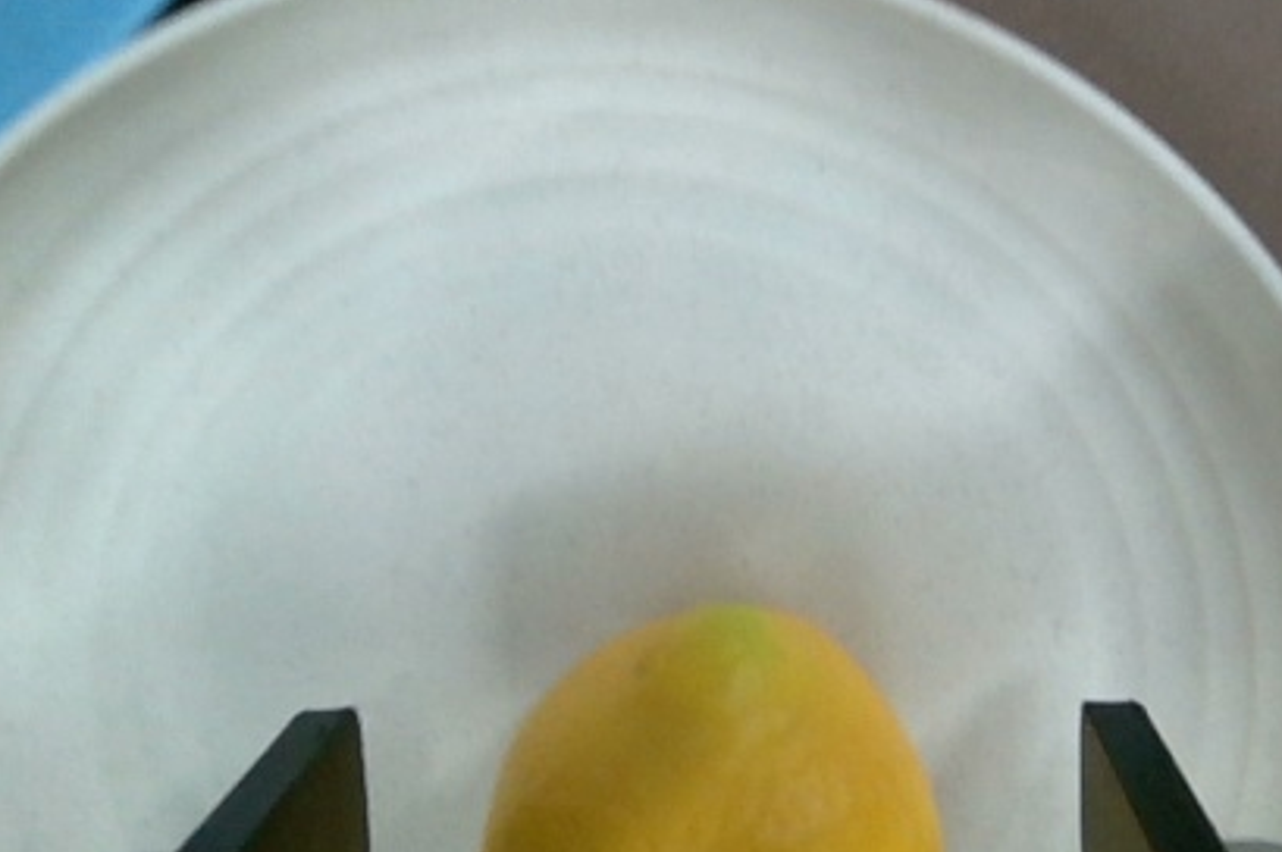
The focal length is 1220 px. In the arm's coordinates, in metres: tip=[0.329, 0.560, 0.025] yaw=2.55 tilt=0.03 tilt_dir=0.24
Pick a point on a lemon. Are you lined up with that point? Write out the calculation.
Lemon: pixel (709, 825)
Spot straight below the gripper: (724, 724)
Error right in the picture: about -0.001 m
Error up in the picture: about -0.004 m
Picture right, in the arm's axes = (cos(yaw), sin(yaw)) = (cos(2.55), sin(2.55)) = (-0.830, 0.558)
Picture up, in the arm's axes = (-sin(yaw), cos(yaw)) = (-0.558, -0.830)
Move = error right * picture right + error up * picture up = -0.001 * (-0.830, 0.558) + (-0.004) * (-0.558, -0.830) = (0.003, 0.003) m
Goal = tip + move = (0.329, 0.560) + (0.003, 0.003) = (0.332, 0.563) m
Length of the move = sqrt(0.003^2 + 0.003^2) = 0.004 m
Lined up (within 0.02 m)? 0.004 < 0.02, so yes
